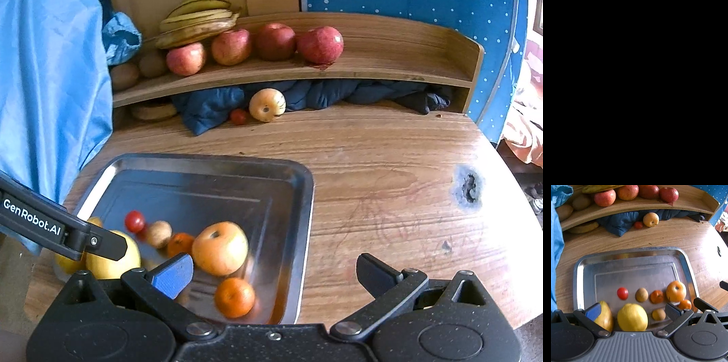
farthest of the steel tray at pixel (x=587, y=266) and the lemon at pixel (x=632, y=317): steel tray
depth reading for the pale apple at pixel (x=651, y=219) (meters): 0.272
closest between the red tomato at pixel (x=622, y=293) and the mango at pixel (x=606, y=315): mango
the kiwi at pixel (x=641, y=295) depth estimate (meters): 0.206
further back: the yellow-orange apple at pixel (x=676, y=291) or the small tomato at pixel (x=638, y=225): small tomato
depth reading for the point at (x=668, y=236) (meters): 0.301
